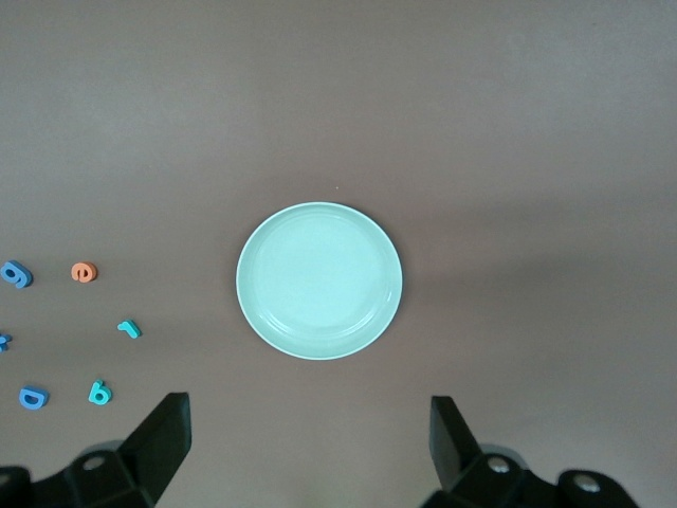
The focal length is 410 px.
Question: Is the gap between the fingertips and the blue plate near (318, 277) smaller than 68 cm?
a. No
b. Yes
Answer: b. Yes

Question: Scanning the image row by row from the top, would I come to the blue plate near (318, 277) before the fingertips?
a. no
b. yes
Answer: b. yes

